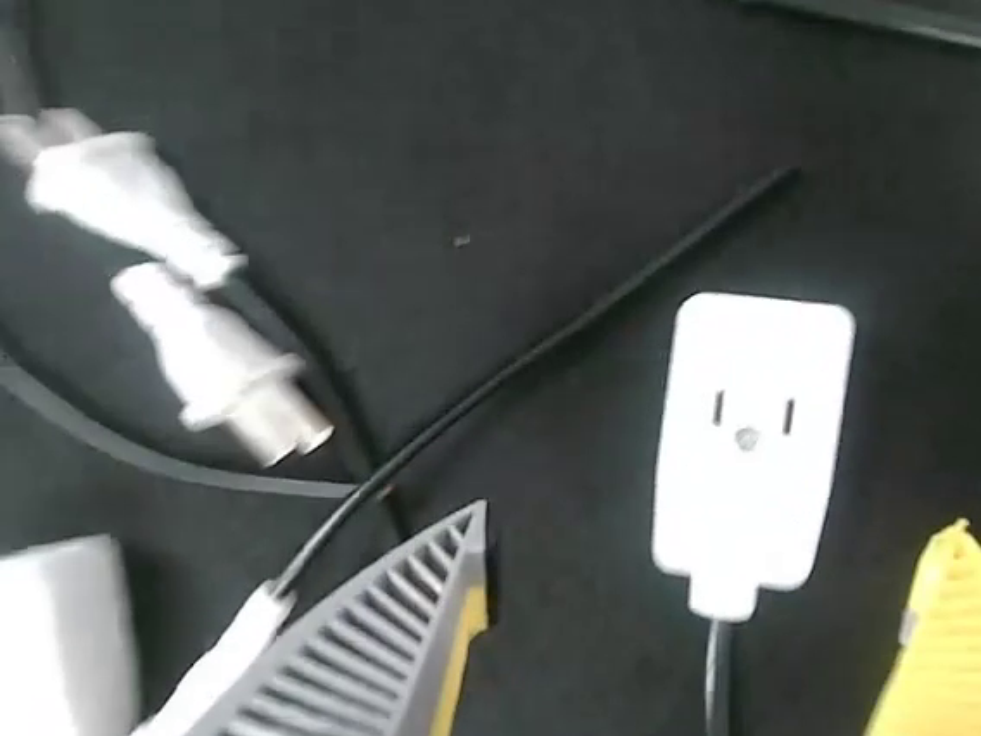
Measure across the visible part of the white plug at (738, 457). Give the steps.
Real span: about 3.0 cm
Endpoints: (660, 446), (832, 471)
Apparent span = sqrt((832 - 660)^2 + (471 - 446)^2) = 174 px
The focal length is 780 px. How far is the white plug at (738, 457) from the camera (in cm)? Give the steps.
Distance from the camera = focal length * real span / apparent span = 780 * 3.0 / 174 = 13.4 cm
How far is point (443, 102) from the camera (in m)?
0.167
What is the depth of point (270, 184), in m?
0.172
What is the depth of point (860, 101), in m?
0.154
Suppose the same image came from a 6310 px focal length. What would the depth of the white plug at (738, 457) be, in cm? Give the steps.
Distance from the camera = focal length * real span / apparent span = 6310 * 3.0 / 174 = 108.8 cm
